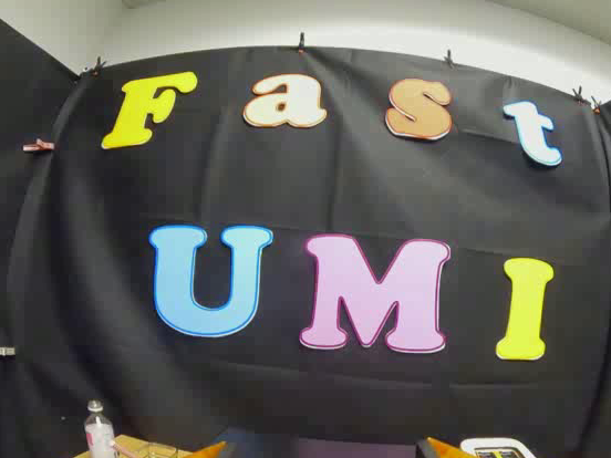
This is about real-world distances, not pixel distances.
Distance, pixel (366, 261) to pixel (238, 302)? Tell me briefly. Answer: 336 millimeters
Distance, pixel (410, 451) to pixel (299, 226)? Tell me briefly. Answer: 646 millimeters
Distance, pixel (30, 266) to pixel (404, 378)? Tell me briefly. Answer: 1177 millimeters
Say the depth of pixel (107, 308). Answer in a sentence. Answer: Pixel (107, 308) sits about 849 millimeters away.
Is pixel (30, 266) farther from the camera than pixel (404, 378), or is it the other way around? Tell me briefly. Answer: Probably pixel (30, 266).
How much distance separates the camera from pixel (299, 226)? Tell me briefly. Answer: Roughly 912 millimeters.
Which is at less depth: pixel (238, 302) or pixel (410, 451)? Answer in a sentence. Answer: Pixel (410, 451) is nearer.
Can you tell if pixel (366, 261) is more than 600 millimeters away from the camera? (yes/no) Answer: yes
